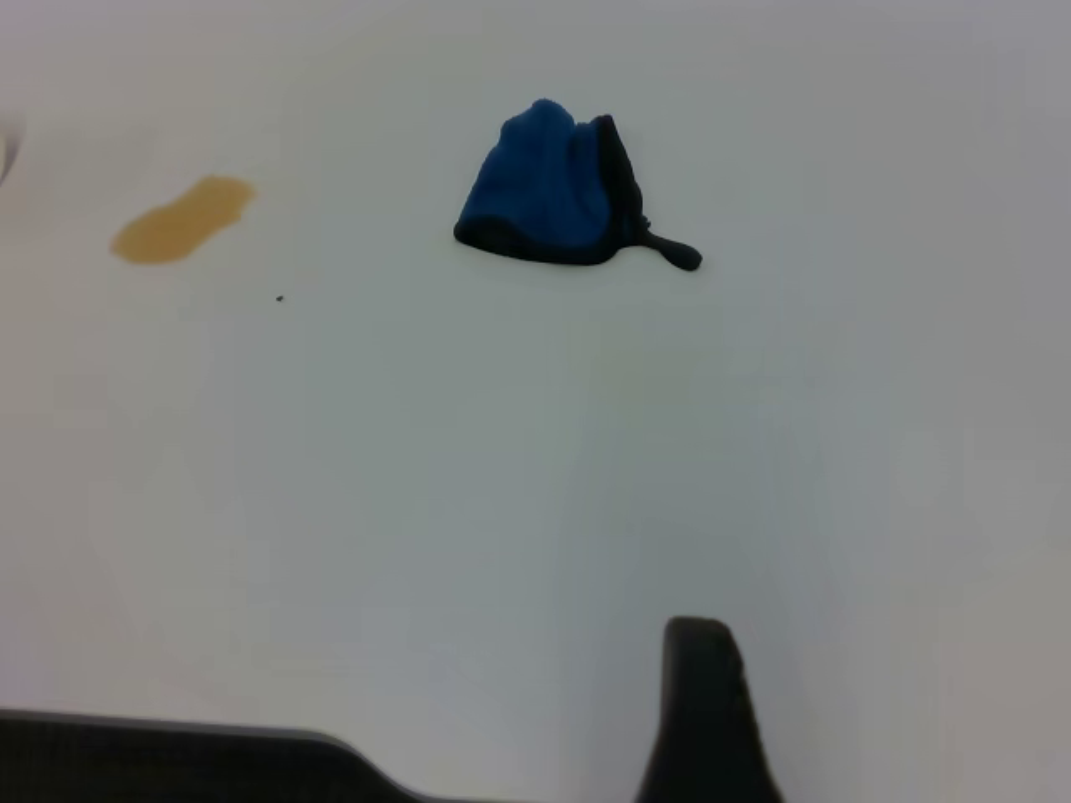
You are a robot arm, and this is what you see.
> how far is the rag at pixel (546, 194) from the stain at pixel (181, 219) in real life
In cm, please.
about 22.6 cm
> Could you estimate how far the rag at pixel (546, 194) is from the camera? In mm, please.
about 623 mm
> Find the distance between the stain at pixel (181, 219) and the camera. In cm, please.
about 63.3 cm
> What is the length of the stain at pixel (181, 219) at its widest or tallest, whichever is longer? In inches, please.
about 3.5 in
